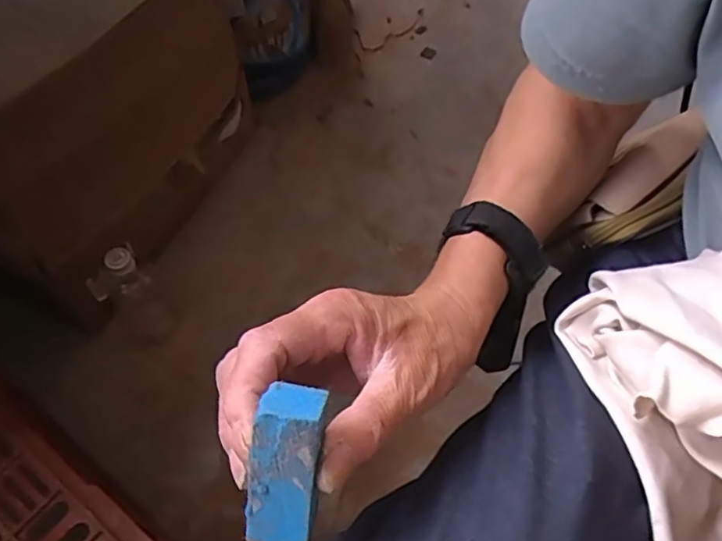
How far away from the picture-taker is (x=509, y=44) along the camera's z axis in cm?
113.2

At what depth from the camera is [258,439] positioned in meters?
0.225

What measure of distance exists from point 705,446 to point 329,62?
3.229 feet

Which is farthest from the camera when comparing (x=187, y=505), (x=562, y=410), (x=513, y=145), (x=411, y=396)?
(x=187, y=505)

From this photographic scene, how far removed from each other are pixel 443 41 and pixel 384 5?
13.5cm

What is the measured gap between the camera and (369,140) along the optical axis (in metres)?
1.041

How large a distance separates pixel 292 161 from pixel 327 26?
0.943 feet

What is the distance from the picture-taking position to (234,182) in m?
0.953

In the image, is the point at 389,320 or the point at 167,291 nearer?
the point at 389,320

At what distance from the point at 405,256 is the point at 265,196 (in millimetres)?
253

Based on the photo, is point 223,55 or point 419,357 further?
point 223,55

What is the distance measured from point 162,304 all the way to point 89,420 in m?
0.175

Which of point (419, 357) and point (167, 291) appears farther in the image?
point (167, 291)

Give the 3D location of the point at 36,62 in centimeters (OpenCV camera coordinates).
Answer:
(-40.7, -26.1, 74.5)

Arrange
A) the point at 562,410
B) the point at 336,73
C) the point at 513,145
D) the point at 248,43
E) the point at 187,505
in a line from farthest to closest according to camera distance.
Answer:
the point at 336,73, the point at 248,43, the point at 187,505, the point at 513,145, the point at 562,410

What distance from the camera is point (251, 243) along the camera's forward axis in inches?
36.29

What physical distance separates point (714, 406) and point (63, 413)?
0.723 meters

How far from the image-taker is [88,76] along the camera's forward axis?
589 mm

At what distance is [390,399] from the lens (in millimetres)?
263

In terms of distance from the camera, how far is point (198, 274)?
0.865 m

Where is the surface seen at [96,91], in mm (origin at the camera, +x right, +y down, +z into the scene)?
(-271, -183, 610)

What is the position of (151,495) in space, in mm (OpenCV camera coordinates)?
(-250, 269, 709)

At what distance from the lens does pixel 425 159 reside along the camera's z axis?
3.392ft
